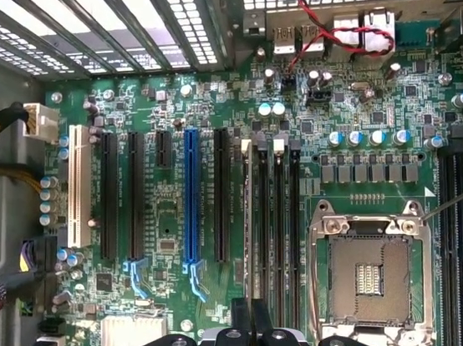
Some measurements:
Width across the empty processor socket seen at (x=372, y=277), please. (Unit: centimetres) Answer: 4.8
What's the camera's distance to the empty processor socket seen at (x=372, y=277) in centimetres? Answer: 21.3
